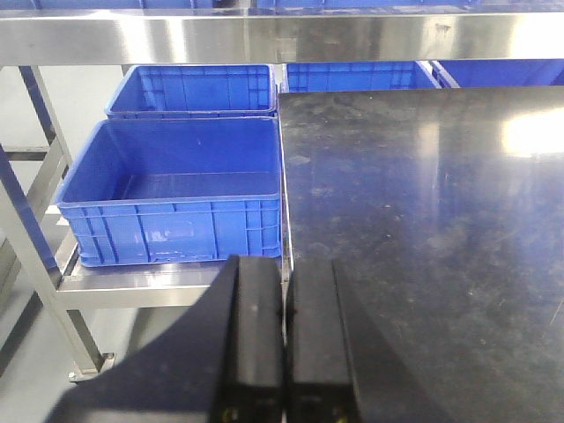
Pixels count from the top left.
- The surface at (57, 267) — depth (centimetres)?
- 83.6 centimetres
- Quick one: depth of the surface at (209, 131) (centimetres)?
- 106.6 centimetres
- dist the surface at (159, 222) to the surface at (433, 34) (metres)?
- 0.559 metres
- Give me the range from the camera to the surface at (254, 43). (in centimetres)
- 53.1 centimetres
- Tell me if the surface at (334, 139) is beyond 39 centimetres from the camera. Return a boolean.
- True
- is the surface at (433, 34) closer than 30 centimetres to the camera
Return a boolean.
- False
